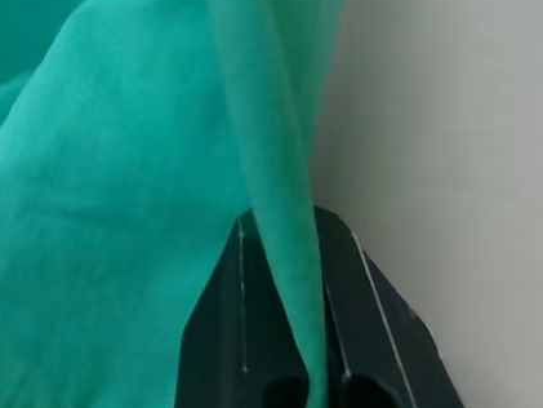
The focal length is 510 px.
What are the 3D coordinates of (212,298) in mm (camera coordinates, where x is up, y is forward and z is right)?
(-12, 65, -8)

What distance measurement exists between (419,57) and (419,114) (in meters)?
0.013

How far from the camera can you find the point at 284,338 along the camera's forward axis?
0.062 m

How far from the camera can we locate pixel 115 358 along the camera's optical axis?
0.272 ft

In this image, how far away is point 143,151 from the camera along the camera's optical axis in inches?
3.44

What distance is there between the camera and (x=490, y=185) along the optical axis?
99 millimetres

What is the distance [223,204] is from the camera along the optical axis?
3.52 inches

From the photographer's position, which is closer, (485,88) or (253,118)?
(253,118)

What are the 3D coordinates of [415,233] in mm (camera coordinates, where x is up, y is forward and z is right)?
(-6, 102, 28)

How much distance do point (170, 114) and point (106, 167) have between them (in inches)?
0.57

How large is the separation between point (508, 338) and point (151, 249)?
0.206 ft

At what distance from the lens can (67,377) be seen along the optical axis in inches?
3.18

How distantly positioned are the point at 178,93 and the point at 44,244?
34 millimetres

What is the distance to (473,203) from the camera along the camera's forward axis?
0.326 ft

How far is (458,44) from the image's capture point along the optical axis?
0.354 ft

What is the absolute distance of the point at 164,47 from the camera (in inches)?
3.42

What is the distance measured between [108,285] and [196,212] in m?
0.019

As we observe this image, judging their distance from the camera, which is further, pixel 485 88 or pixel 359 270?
pixel 485 88

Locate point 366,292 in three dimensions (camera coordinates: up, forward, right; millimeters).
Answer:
(-11, 68, 12)
